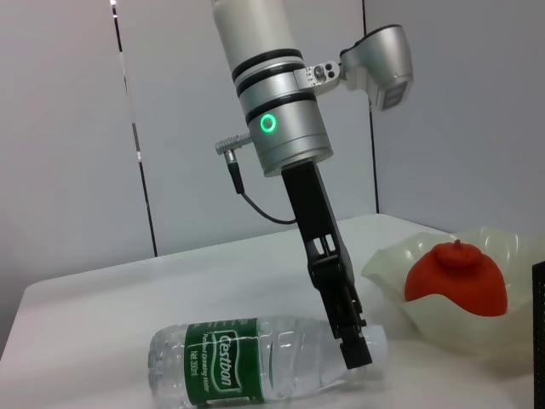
Depth of the spot at pixel x=513, y=303 from the viewer in centimeters? -> Roughly 50.8 cm.
Estimate the real-world distance between the spot at pixel x=513, y=303 and the spot at pixel x=482, y=61. Answer in centimeters. -> That's roughly 31.2 cm.
Of the two, the spot at pixel x=124, y=239 and the spot at pixel x=512, y=188, which is closest to the camera? -> The nearer one is the spot at pixel x=512, y=188.
How far into the scene is the spot at pixel x=381, y=23, counting from the camera in centimeters? -> Its depth is about 83.7 cm.
camera to the spot at pixel x=17, y=199 longer than camera to the spot at pixel x=482, y=61? -> Yes.
How far does the camera sit from the spot at pixel x=519, y=206 in centimeters? -> I'd estimate 63.9 cm.
